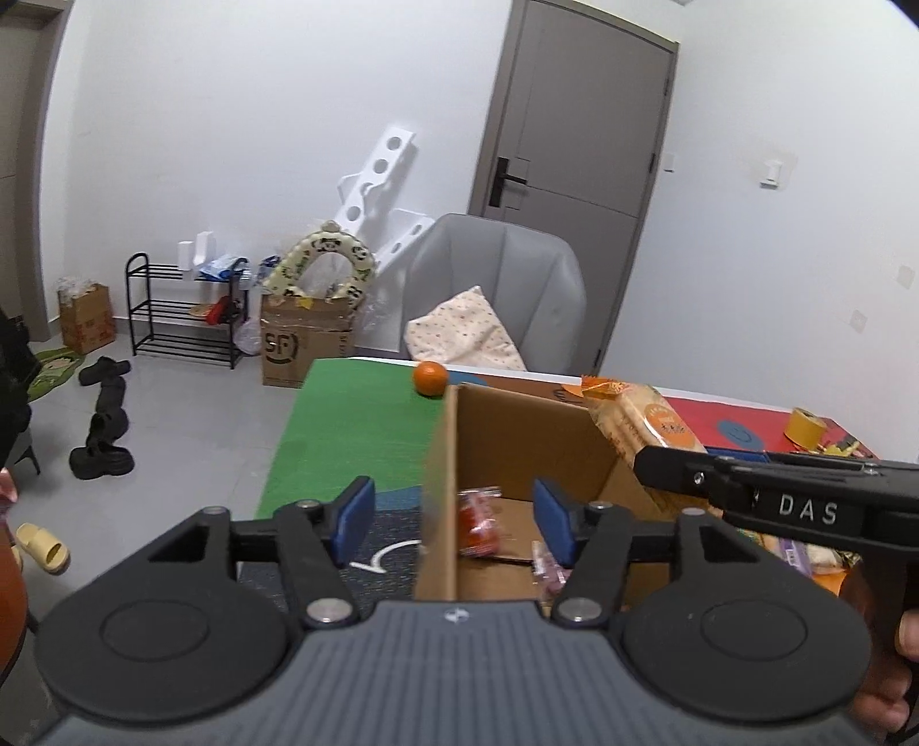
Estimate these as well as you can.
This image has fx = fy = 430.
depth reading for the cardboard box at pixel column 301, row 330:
166.1 centimeters
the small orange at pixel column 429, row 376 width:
4.2 centimeters
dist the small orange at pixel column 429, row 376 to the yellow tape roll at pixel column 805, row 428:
65.9 centimeters
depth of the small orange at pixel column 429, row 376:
49.7 centimeters
